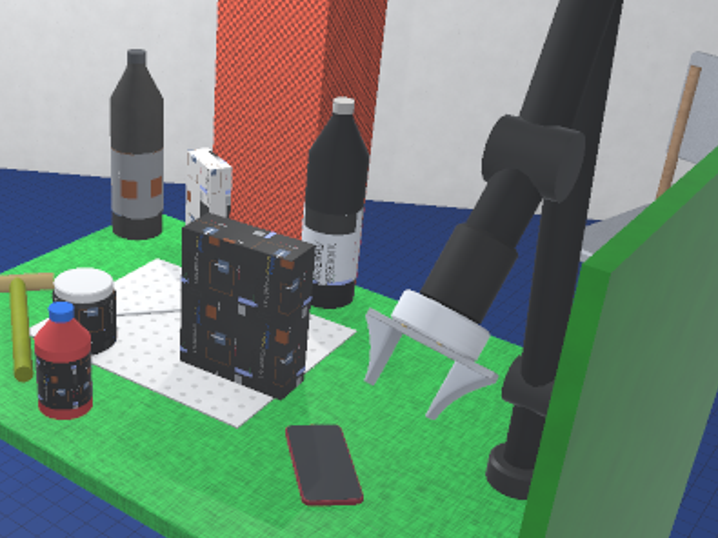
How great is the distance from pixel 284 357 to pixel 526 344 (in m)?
0.317

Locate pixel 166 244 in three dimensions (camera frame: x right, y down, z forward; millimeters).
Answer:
(-325, -42, 1698)

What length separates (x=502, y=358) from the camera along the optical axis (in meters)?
1.471

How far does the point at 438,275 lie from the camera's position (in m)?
0.800

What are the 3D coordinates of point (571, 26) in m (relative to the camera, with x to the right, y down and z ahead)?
(0.164, -0.190, 0.839)

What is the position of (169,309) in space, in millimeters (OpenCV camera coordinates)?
(-279, 60, 1485)

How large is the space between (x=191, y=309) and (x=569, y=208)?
1.766 feet

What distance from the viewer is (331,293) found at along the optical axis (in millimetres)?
1541

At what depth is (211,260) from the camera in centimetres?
127.9

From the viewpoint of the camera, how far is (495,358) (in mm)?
1469

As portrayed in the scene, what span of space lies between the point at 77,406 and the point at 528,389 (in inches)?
21.20

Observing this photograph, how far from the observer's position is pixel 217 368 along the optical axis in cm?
134.2

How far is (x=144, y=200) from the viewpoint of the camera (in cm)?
167.3

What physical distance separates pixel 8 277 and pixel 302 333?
494 mm

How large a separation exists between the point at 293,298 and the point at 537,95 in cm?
51.3

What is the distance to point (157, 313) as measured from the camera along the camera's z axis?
1.481m

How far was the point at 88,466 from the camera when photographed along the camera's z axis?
1151 millimetres
